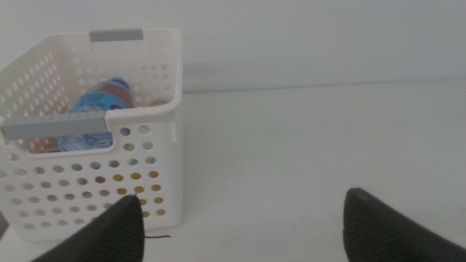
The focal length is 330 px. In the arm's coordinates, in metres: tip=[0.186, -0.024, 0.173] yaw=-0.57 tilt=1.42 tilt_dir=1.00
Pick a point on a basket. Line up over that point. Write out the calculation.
Basket: pixel (62, 185)
Where the gripper would land: below the image
Offset right in the image ≈ -0.151 m
Offset up in the image ≈ 0.138 m
Image right, in the arm's axes = (cos(yaw), sin(yaw)) = (cos(-0.57), sin(-0.57)) = (0.842, -0.540)
Image up, in the arm's axes = (-sin(yaw), cos(yaw)) = (0.540, 0.842)
Move = offset right × image right + offset up × image up = -0.151 × (0.842, -0.540) + 0.138 × (0.540, 0.842) = (-0.053, 0.198) m
New position = tip + move = (0.186, -0.024) + (-0.053, 0.198) = (0.133, 0.174) m
Length of the move = √((-0.053)² + 0.198²) = 0.205 m
Lined up before the move (within 0.02 m)? 0.205 ≥ 0.02, so no
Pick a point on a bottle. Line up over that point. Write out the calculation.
Bottle: pixel (107, 97)
Where the gripper would land: below the image
Offset right in the image ≈ -0.150 m
Offset up in the image ≈ 0.272 m
Image right, in the arm's axes = (cos(yaw), sin(yaw)) = (cos(-0.57), sin(-0.57)) = (0.842, -0.540)
Image up, in the arm's axes = (-sin(yaw), cos(yaw)) = (0.540, 0.842)
Move = offset right × image right + offset up × image up = -0.150 × (0.842, -0.540) + 0.272 × (0.540, 0.842) = (0.021, 0.310) m
New position = tip + move = (0.186, -0.024) + (0.021, 0.310) = (0.207, 0.286) m
Length of the move = √(0.021² + 0.310²) = 0.311 m
Lined up before the move (within 0.02 m)? 0.311 ≥ 0.02, so no
